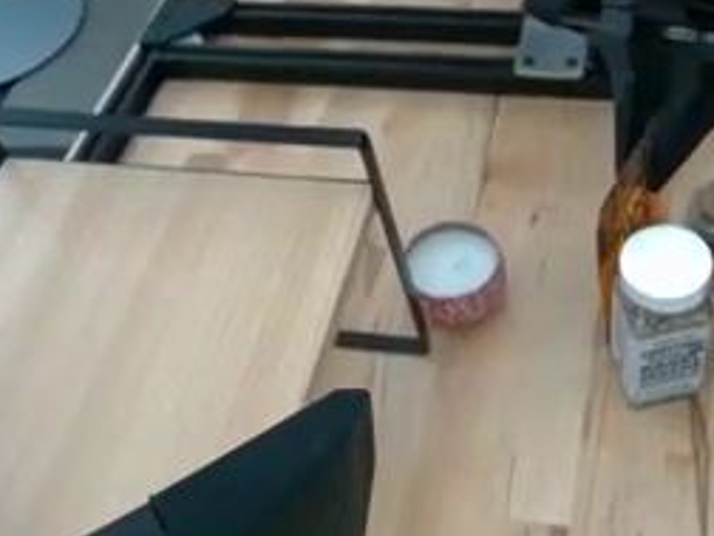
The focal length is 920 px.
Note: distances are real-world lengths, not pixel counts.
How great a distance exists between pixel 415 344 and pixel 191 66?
31.8 cm

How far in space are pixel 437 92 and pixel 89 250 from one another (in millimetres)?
321

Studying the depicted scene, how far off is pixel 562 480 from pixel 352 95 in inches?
13.61

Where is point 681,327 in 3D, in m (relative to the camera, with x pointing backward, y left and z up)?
(-0.431, -0.158, -0.029)

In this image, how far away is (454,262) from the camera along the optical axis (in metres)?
0.54

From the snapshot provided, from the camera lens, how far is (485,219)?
599 mm

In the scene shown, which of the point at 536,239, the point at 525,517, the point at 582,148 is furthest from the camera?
the point at 582,148

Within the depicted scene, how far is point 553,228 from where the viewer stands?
0.58 metres

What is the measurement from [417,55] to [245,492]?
0.64m

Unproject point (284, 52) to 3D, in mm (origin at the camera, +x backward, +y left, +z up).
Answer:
(-723, 52, 165)

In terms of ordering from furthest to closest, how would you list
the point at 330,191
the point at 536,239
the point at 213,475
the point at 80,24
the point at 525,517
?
the point at 80,24 > the point at 536,239 > the point at 525,517 > the point at 330,191 > the point at 213,475

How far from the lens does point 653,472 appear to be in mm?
471

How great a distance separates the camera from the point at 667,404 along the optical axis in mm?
492

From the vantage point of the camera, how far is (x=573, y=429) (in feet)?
1.63

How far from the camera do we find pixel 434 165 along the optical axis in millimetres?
639

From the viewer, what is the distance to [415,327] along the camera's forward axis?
1.833ft

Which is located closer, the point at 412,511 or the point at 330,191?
the point at 330,191

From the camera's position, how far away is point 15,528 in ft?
1.21

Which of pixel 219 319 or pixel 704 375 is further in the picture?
pixel 704 375

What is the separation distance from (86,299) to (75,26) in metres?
1.79

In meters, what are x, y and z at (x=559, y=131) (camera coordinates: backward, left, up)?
(-0.635, -0.143, 0.096)

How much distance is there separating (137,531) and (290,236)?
0.36 m

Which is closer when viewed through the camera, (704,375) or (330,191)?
(330,191)
